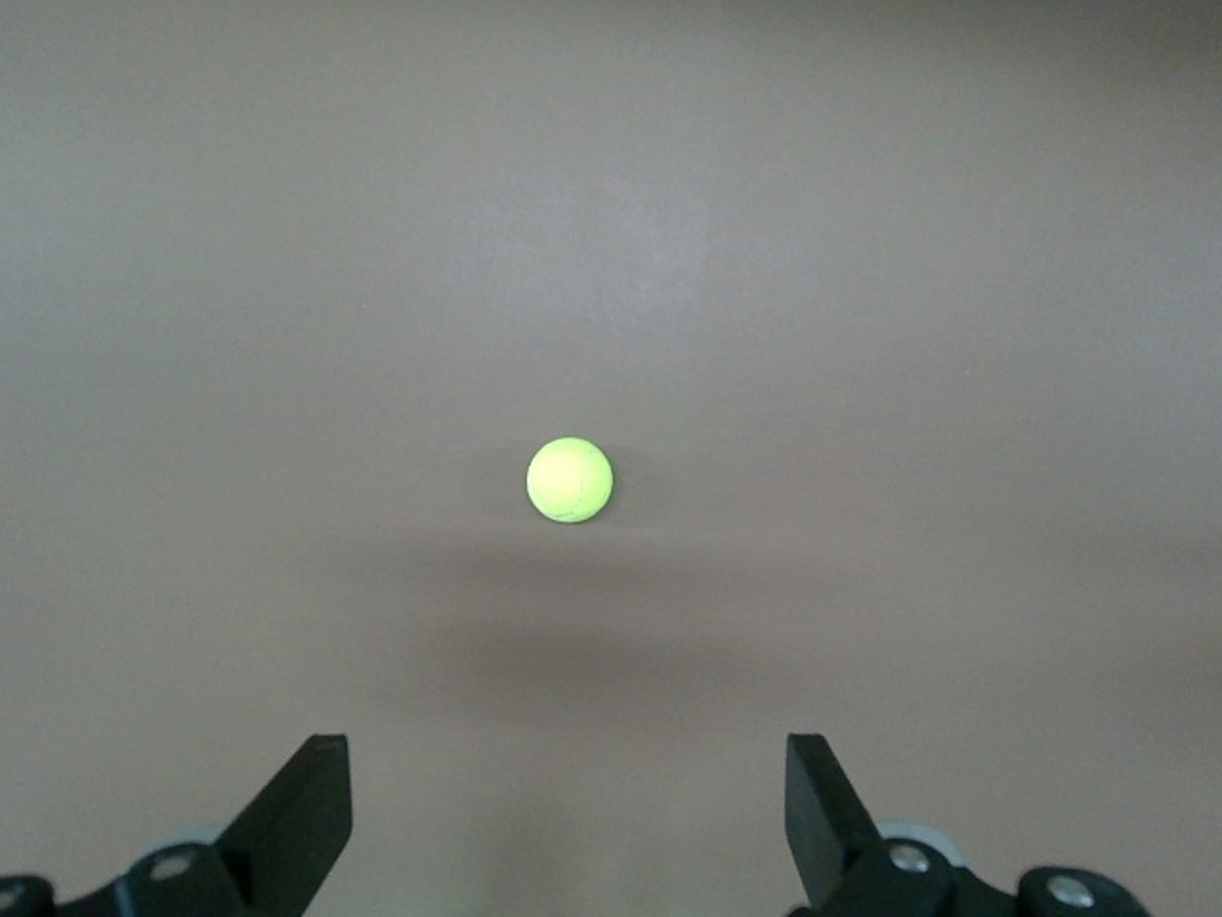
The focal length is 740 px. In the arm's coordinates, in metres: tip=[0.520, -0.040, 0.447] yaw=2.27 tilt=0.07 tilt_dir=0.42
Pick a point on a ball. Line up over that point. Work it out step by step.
Ball: pixel (569, 480)
Going straight down, the gripper lands at: (614, 459)
Error right in the image ≈ -0.033 m
Error up in the image ≈ -0.008 m
Image right, in the arm's axes = (cos(yaw), sin(yaw)) = (cos(2.27), sin(2.27)) = (-0.644, 0.765)
Image up, in the arm's axes = (-sin(yaw), cos(yaw)) = (-0.765, -0.644)
Move = error right × image right + error up × image up = -0.033 × (-0.644, 0.765) + (-0.008) × (-0.765, -0.644) = (0.027, -0.020) m
Goal = tip + move = (0.520, -0.040) + (0.027, -0.020) = (0.547, -0.060) m
Length of the move = √(0.027² + (-0.020)²) = 0.034 m
Lined up to begin with (within 0.02 m)? 0.034 ≥ 0.02, so no
